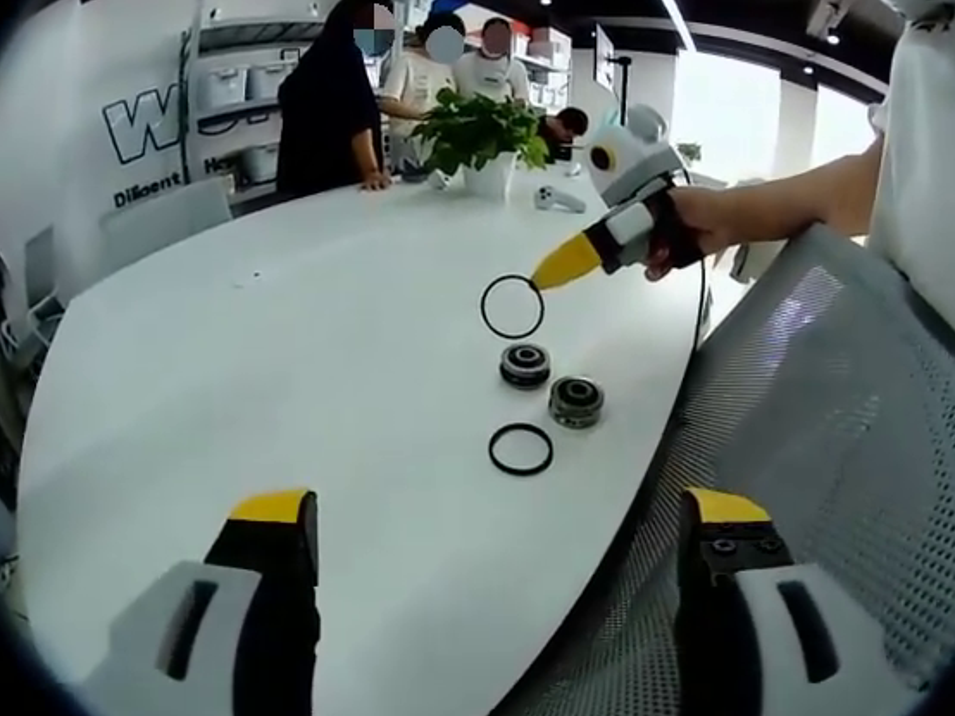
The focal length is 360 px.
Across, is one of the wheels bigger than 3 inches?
no
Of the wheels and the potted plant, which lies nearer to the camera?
wheels
